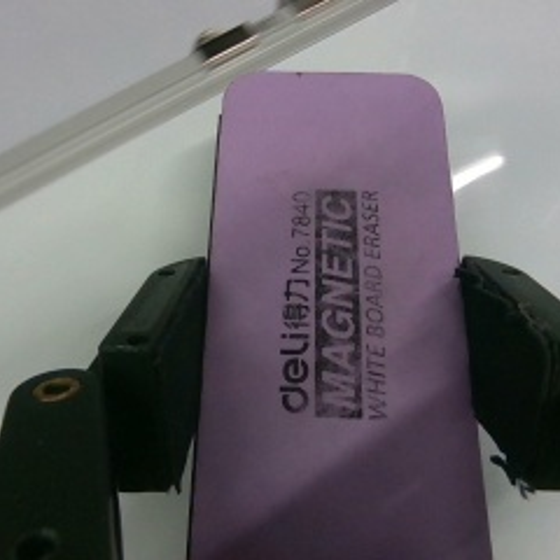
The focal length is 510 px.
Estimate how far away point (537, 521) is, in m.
0.109
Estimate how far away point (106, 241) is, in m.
0.142
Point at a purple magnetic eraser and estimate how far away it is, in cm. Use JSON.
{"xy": [337, 453], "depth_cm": 8.0}
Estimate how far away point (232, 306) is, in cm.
8.8
